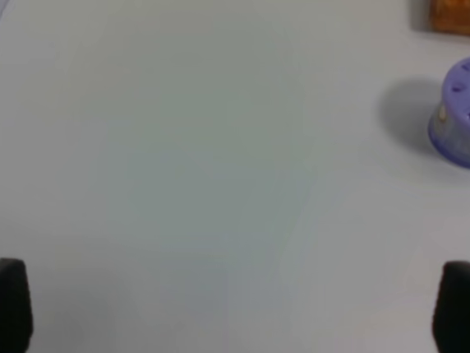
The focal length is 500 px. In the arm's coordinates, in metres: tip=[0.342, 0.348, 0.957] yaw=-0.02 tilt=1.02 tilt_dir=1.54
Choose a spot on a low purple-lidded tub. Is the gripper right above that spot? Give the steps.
Low purple-lidded tub: pixel (457, 116)
Going straight down, the gripper lands: below the picture
Offset right in the picture ~ 0.167 m
Offset up in the picture ~ 0.185 m
Picture right, in the arm's axes = (cos(yaw), sin(yaw)) = (cos(-0.02), sin(-0.02)) = (1.000, -0.020)
Picture up, in the arm's axes = (-sin(yaw), cos(yaw)) = (0.020, 1.000)
Move = offset right * picture right + offset up * picture up = 0.167 * (1.000, -0.020) + 0.185 * (0.020, 1.000) = (0.171, 0.182) m
Target = tip + move = (0.342, 0.348) + (0.171, 0.182) = (0.513, 0.530) m
Length of the move = sqrt(0.171**2 + 0.182**2) = 0.250 m
Lined up (within 0.02 m)? 0.250 >= 0.02, so no
